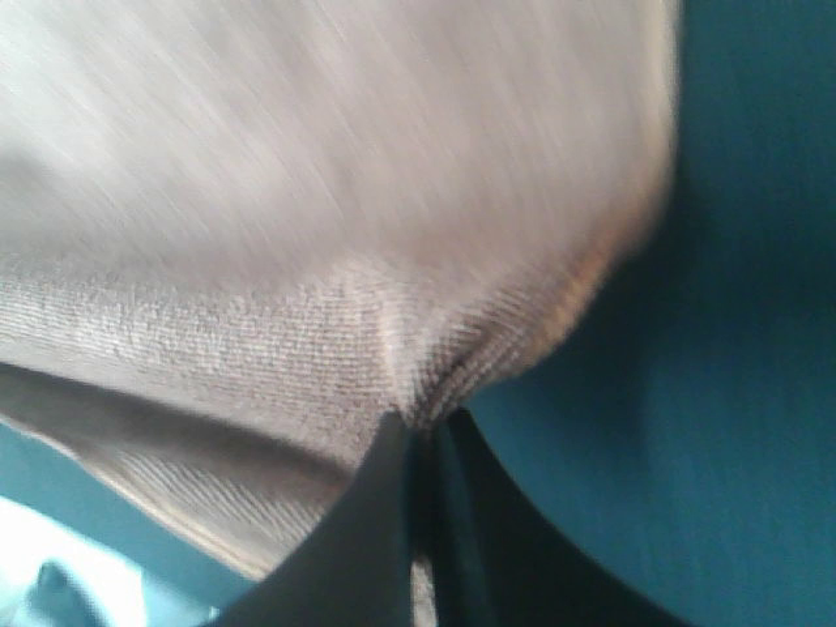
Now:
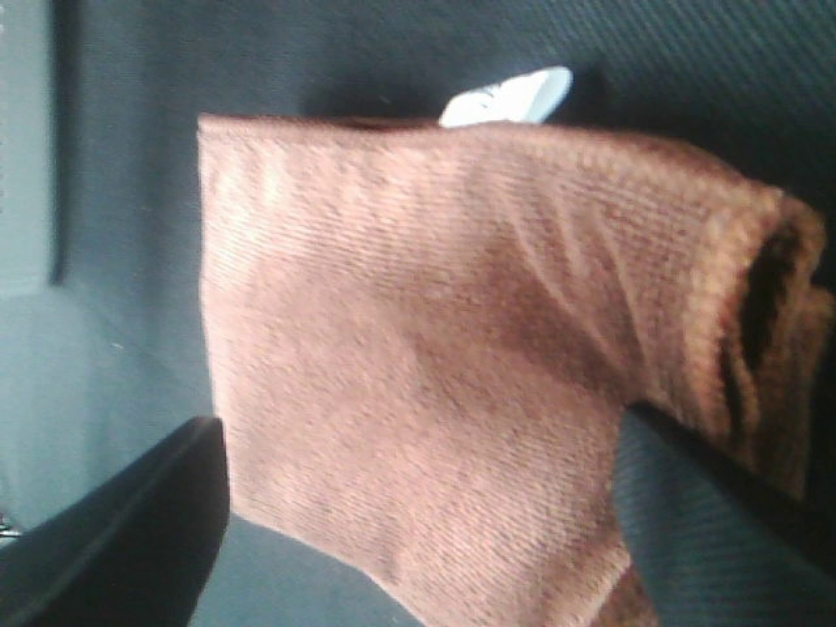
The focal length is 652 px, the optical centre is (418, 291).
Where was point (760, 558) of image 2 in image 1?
on the gripper
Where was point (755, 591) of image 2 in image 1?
on the gripper
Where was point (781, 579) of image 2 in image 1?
on the gripper
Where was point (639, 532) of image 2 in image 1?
on the gripper
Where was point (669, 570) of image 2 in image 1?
on the gripper
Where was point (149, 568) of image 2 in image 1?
on the gripper
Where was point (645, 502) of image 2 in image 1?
on the gripper
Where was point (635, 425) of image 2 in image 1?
on the gripper
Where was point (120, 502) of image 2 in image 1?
on the gripper
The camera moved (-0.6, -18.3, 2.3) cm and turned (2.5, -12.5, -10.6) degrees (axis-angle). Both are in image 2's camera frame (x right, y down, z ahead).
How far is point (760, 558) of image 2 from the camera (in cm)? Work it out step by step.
Same point in image 1: it moves with the camera, so can't triangulate
Estimated depth ≈ 7.6 cm
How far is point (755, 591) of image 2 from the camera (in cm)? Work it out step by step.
Same point in image 1: it moves with the camera, so can't triangulate
Estimated depth ≈ 7.7 cm
